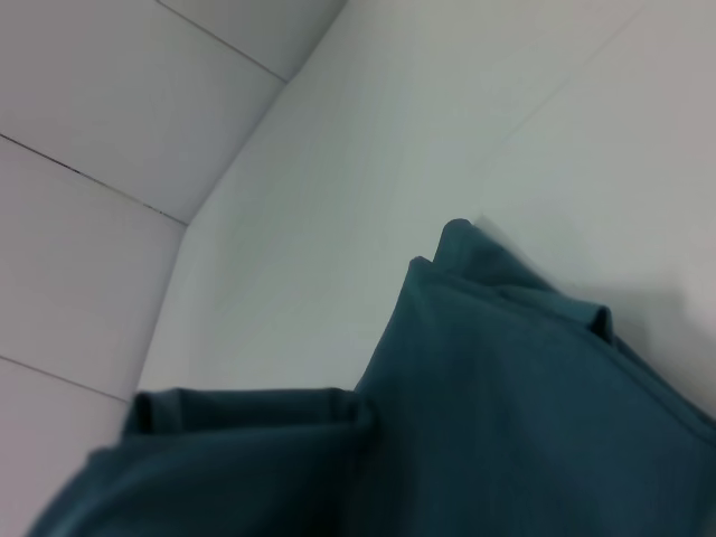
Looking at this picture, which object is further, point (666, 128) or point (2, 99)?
point (2, 99)

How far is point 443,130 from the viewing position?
0.504 m

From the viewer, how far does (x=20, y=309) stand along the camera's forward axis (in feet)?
3.414

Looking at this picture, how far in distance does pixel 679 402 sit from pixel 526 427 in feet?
0.226

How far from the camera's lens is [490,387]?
1.043 ft

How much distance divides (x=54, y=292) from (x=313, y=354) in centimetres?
71.7

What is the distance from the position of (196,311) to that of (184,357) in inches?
3.14

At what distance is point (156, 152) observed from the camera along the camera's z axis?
1.165 meters

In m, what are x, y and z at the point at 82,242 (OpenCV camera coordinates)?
(-0.478, -0.048, 1.155)

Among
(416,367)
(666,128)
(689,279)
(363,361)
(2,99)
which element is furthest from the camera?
(2,99)

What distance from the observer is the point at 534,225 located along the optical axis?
0.356 m

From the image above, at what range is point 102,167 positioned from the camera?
1186 millimetres

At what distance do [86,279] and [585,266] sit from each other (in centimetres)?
99.3

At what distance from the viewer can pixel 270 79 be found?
3.457 feet

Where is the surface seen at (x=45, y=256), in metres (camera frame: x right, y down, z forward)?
(-0.517, -0.022, 1.105)

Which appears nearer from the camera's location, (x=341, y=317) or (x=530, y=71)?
(x=530, y=71)

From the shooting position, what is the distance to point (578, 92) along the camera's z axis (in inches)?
14.75

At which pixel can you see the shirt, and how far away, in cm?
(505,426), 30.1 cm
